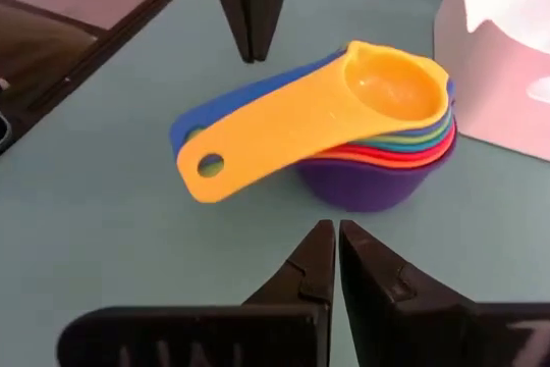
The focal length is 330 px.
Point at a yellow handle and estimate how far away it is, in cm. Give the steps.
Position in the image: (373, 95)
Endpoints: (177, 160), (439, 66)
Span in the image = √((439 - 177)² + (160 - 66)²) = 278 px
Physical span ≈ 13.1 cm
Distance from the camera = focal length · physical span / span in the image = 330 · 13.1 / 278 = 15.6 cm
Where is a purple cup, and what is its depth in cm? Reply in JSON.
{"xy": [362, 188], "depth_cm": 17.0}
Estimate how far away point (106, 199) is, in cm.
17.4
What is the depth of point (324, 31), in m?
0.303
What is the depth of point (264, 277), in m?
0.168
